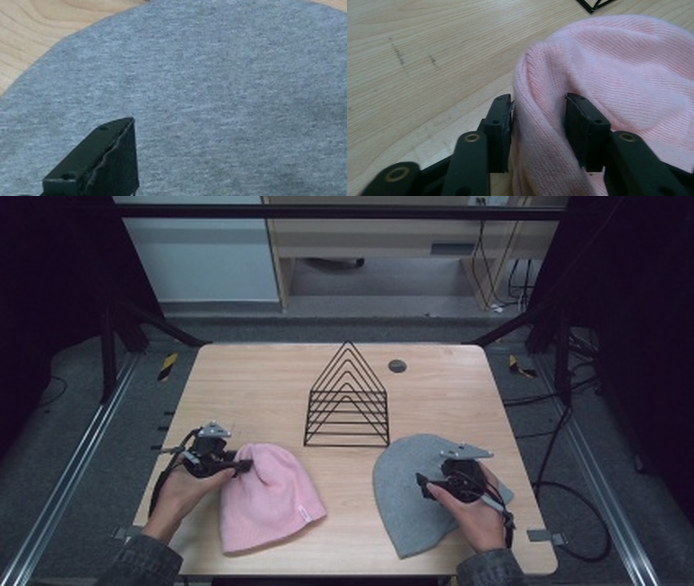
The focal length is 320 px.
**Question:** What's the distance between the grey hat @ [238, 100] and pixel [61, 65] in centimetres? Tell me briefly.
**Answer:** They're about 9.0 cm apart.

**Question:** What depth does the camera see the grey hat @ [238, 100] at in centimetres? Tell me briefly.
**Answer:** Looks like 14.5 cm.

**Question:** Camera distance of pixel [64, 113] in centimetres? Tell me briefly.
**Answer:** Around 15.5 cm.

